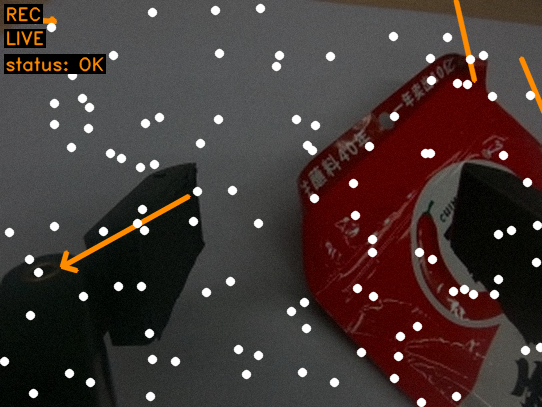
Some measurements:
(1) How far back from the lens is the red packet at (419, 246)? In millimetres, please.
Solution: 147
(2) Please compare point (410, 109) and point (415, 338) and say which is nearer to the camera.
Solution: point (415, 338)
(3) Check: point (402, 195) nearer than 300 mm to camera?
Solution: yes
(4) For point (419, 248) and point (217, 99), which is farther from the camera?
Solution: point (217, 99)
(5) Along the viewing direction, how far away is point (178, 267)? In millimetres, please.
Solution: 88
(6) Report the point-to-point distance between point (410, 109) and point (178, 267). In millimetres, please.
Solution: 131
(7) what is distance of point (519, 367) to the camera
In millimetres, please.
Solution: 132
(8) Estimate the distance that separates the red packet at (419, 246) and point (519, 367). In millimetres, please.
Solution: 58
